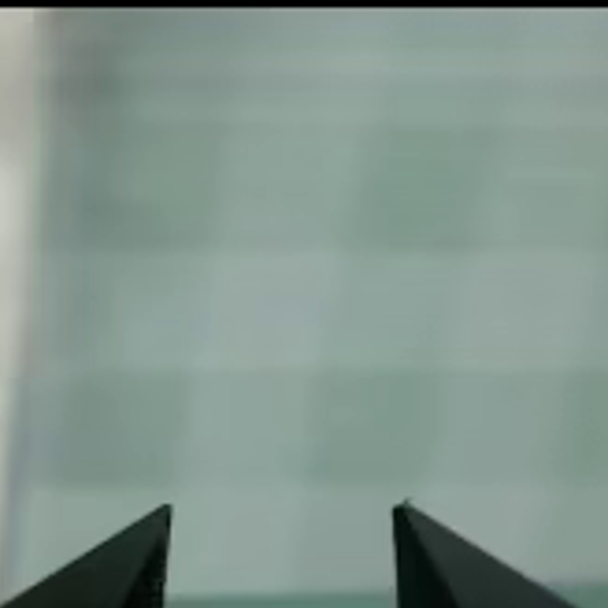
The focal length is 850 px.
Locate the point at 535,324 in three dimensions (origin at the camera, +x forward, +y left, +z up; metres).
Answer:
(0.265, -0.071, -0.006)

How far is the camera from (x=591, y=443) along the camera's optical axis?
0.908 feet

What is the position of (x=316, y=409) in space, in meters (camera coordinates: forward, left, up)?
(0.266, -0.004, -0.033)

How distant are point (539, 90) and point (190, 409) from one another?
0.468 ft

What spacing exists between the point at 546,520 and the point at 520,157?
0.117m

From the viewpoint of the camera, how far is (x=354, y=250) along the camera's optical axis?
0.255 m

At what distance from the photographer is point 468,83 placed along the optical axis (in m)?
0.259

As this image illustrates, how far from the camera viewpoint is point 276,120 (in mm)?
249

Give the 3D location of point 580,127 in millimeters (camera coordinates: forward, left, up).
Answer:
(267, -84, 53)

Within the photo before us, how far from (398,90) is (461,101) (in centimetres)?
2.0

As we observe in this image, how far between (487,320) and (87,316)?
121mm

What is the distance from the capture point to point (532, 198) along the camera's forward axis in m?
0.267

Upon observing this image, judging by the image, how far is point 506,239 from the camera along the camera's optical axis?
0.875ft

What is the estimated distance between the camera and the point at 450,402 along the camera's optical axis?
27.0cm

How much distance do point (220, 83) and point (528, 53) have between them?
0.304ft

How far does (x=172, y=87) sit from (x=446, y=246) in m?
0.093

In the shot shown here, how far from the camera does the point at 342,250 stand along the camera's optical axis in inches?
10.05

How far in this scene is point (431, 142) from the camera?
25.8 cm
